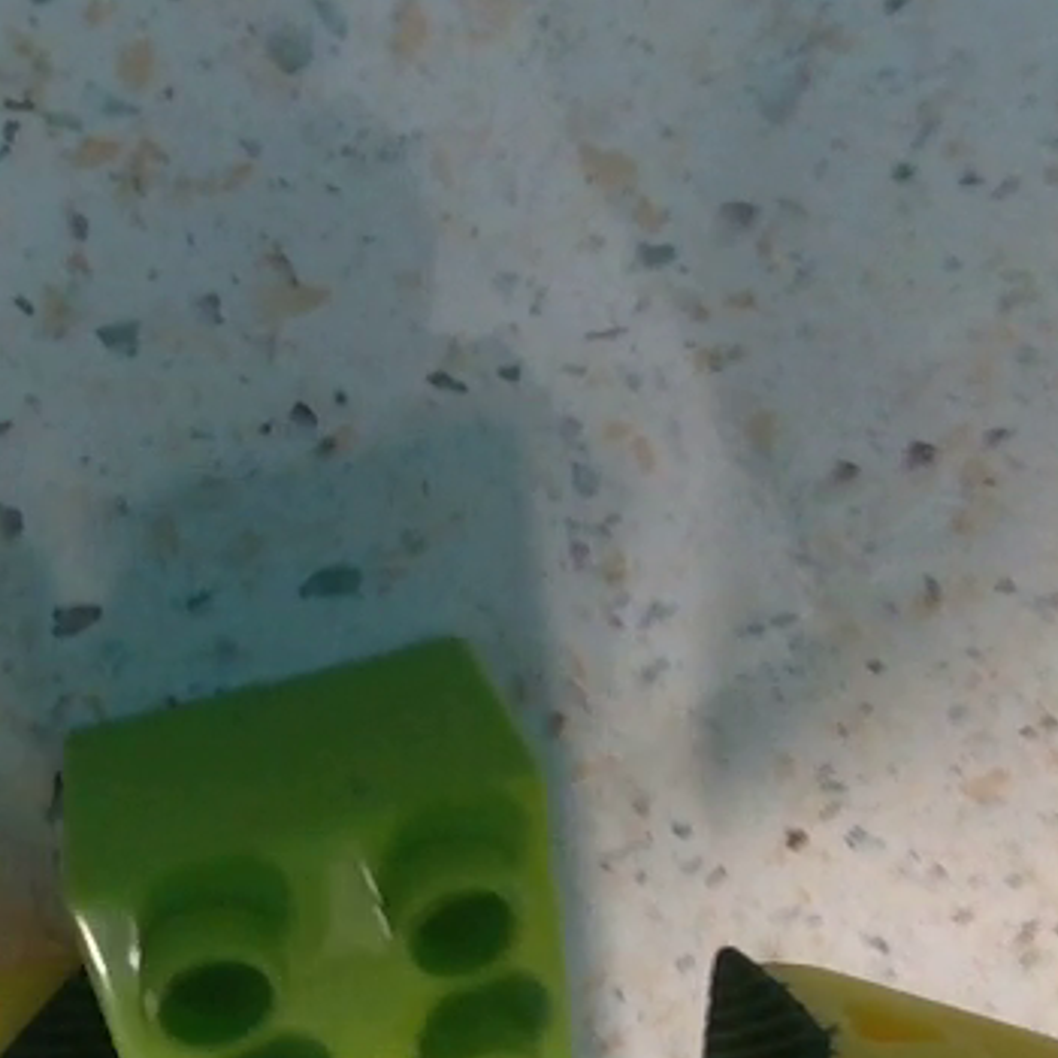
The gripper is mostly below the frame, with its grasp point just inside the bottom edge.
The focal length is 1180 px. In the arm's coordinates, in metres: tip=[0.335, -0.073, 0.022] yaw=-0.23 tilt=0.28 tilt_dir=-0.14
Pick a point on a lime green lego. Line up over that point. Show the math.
Lime green lego: pixel (327, 983)
Spot straight below the gripper: (417, 1020)
Offset right in the image ≈ -0.009 m
Offset up in the image ≈ 0.013 m
Image right, in the arm's axes = (cos(yaw), sin(yaw)) = (cos(-0.23), sin(-0.23)) = (0.974, -0.228)
Image up, in the arm's axes = (-sin(yaw), cos(yaw)) = (0.228, 0.974)
Move = offset right × image right + offset up × image up = -0.009 × (0.974, -0.228) + 0.013 × (0.228, 0.974) = (-0.006, 0.015) m
New position = tip + move = (0.335, -0.073) + (-0.006, 0.015) = (0.329, -0.058) m
Length of the move = √((-0.006)² + 0.015²) = 0.016 m
Already lined up (within 0.02 m)? 0.016 < 0.02, so yes
